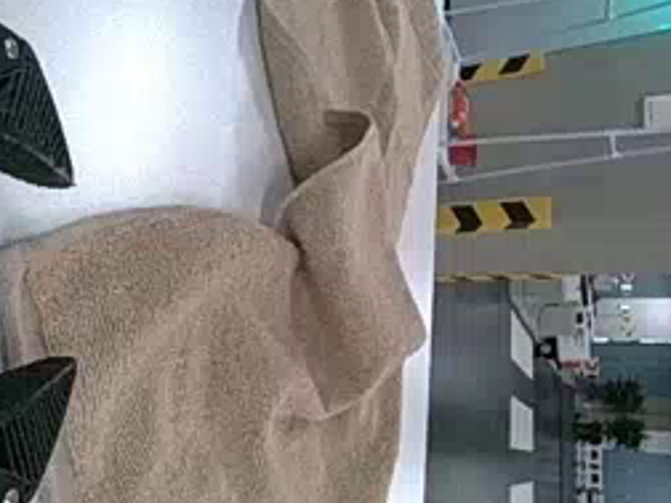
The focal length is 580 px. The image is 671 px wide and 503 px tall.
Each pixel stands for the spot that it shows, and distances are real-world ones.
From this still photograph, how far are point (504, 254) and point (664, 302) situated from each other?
1156.2 cm

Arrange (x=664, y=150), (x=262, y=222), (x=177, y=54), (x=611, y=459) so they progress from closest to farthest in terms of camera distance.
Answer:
1. (x=177, y=54)
2. (x=262, y=222)
3. (x=664, y=150)
4. (x=611, y=459)

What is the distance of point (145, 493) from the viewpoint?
0.765ft

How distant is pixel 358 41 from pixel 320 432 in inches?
11.74

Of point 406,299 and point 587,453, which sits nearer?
point 406,299

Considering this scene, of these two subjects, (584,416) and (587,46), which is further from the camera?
(584,416)

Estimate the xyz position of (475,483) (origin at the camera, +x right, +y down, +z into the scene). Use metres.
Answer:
(1.114, 1.873, 4.720)

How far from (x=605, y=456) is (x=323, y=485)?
14.322 m

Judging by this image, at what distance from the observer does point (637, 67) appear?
220.9cm

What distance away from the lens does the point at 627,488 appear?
12503 millimetres

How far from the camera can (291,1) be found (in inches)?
15.42

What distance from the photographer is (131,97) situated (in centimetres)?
26.0

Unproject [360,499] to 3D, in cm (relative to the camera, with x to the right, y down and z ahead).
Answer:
(1.7, 17.1, 39.6)

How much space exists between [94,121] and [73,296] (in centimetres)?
7.8

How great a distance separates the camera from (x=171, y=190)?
0.280 m

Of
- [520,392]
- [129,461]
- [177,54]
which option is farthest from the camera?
[520,392]

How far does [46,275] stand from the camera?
0.681 feet

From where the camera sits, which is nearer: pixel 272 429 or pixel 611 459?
pixel 272 429

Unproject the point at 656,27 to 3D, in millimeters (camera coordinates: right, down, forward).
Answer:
(1158, -813, 2235)

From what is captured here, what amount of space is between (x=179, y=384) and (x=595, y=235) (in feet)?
7.498

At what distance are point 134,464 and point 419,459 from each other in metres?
0.412

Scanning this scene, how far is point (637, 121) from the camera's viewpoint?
214.7 centimetres

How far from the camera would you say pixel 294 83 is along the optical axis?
364mm
